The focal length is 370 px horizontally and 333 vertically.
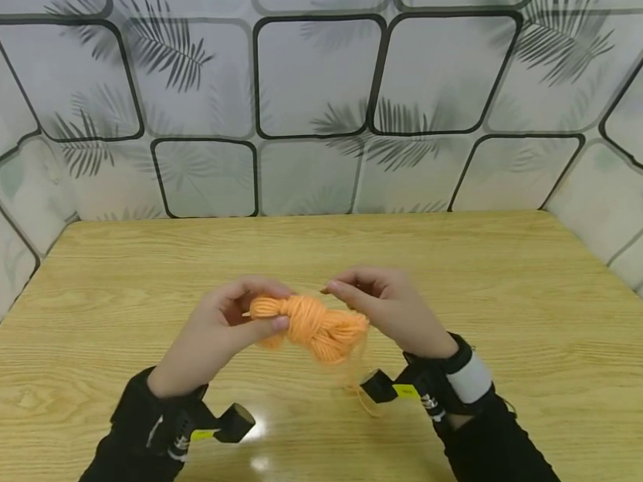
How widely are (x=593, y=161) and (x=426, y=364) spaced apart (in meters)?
0.60

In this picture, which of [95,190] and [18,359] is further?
[95,190]

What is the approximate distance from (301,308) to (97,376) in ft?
1.16

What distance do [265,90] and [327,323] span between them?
1.478 feet

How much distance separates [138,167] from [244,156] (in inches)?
7.84

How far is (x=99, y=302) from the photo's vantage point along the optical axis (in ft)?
1.80

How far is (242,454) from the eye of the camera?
40.9cm

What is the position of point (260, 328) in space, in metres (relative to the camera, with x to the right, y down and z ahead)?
(-0.049, 0.077, 0.290)

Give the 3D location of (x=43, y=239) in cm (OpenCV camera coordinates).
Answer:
(-50.9, -0.3, 61.2)

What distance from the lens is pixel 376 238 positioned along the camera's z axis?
29.05 inches

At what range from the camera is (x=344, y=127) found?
0.65 metres

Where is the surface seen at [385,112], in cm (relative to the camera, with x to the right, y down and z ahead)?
(10.5, -24.2, 64.9)

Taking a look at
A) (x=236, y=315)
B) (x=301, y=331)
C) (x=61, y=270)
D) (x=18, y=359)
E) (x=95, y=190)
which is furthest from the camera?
(x=95, y=190)

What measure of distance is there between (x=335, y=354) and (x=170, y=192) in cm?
53.6

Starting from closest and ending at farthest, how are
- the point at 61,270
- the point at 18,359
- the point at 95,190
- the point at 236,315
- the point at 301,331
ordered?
the point at 301,331 < the point at 236,315 < the point at 18,359 < the point at 61,270 < the point at 95,190

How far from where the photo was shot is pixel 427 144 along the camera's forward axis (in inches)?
27.71

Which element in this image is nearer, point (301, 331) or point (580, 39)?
point (301, 331)

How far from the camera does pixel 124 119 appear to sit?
576mm

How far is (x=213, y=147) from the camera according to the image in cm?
64.1

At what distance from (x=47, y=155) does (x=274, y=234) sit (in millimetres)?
453

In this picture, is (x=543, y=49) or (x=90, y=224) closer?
(x=543, y=49)

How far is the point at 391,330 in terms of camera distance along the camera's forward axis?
34.5 centimetres

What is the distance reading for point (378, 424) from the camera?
1.496 feet
